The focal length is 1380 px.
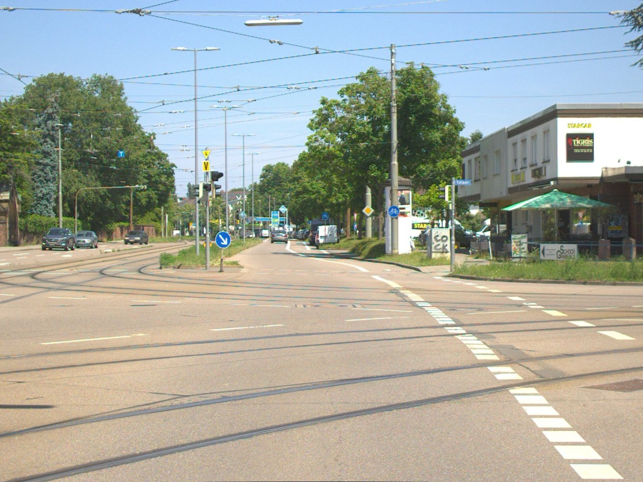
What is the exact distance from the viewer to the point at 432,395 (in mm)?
12660

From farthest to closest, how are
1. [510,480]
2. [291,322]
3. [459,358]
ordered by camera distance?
[291,322], [459,358], [510,480]

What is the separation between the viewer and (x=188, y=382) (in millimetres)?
13556

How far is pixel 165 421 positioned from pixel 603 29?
56.2 ft

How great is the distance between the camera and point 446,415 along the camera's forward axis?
11.4 metres

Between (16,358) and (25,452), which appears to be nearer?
(25,452)

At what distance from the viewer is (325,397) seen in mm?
12452

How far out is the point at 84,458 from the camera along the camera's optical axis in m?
9.16

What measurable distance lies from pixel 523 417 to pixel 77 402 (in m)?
3.85

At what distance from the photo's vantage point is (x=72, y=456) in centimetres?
930

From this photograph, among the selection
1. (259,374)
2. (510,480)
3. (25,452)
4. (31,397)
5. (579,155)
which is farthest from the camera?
(579,155)

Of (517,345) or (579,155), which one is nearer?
(517,345)

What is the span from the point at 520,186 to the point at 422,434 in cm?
6647

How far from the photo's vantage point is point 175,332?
19.8 metres

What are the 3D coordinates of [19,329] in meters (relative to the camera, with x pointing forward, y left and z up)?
(20.66, 4.54, -1.33)

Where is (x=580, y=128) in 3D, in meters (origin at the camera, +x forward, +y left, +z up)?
(61.88, -11.64, 5.00)

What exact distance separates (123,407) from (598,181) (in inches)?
2057

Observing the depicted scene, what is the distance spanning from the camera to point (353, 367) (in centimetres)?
1509

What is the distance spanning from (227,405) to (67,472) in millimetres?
3530

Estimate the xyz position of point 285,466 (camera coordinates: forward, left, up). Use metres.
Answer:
(8.87, 0.23, -1.45)

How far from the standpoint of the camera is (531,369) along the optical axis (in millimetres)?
14974

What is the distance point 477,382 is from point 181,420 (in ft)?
12.9

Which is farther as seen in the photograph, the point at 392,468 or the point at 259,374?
the point at 259,374
